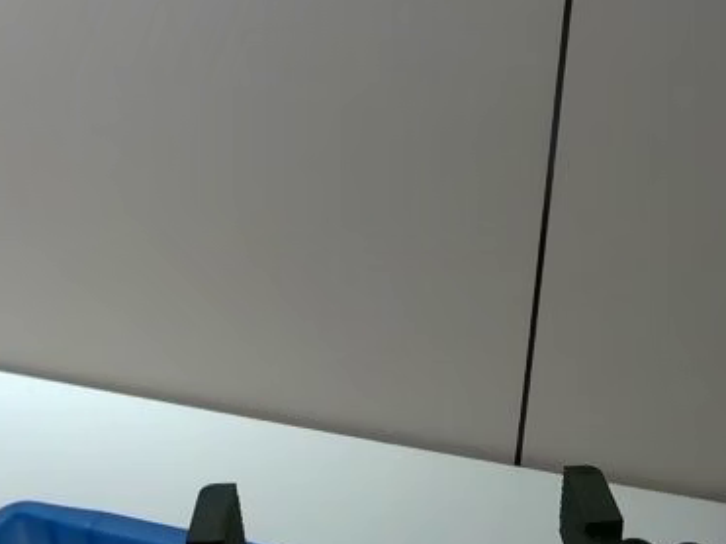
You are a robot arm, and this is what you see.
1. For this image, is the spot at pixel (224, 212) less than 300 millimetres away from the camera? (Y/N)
N
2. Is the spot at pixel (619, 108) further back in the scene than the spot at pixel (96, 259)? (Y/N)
N
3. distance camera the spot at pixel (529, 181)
about 502 millimetres
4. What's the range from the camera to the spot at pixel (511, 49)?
about 480 millimetres
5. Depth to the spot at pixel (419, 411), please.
about 586 millimetres
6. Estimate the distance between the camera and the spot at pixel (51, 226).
about 633 millimetres
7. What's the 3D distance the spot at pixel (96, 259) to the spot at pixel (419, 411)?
about 289 millimetres
